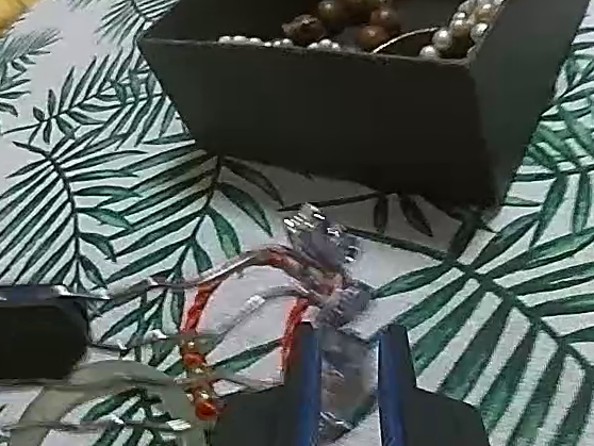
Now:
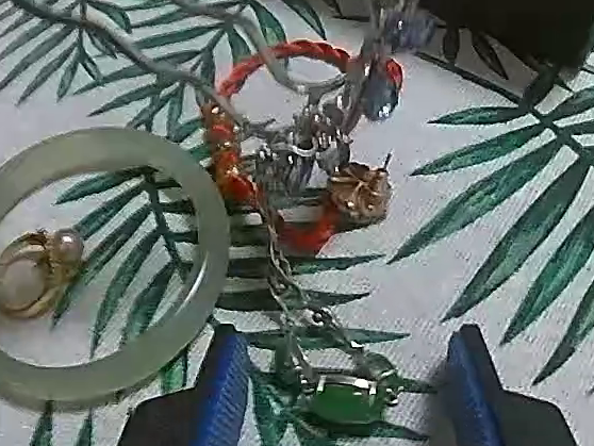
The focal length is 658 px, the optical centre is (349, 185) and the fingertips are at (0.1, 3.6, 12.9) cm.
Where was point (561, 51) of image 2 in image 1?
[478, 196]
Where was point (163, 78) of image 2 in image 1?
[145, 300]
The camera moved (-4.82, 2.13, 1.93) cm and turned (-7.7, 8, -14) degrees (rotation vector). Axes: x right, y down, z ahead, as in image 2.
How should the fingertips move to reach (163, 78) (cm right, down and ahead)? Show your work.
Match in image 1: (145, 300)
Lens distortion: small
With the camera's turn undone = (145, 300) rotated by (7.7, -8, 14) degrees = (30, 149)
Parallax in x = 30 - 163 = -133 px
Pixels from centre = 30 - 349 = -319 px
Depth = (focal length × move right - pixels from centre × move ahead) / parallax = (658 × (-4.82) - (-319) × 1.93) / (-133) = (-3171.56 - (-615.67)) / (-133) = -2555.89 / (-133) = 19.2 cm
Right of the camera ≈ -5.6 cm
Down from the camera ≈ -3.2 cm
From the fingertips = (right, down, depth) - fingertips = (-5.6, -3.2, 19.2) - (0.1, 3.6, 12.9) = (-5.7, -6.8, 6.3) cm
Would closing now pinch that exact spot? no
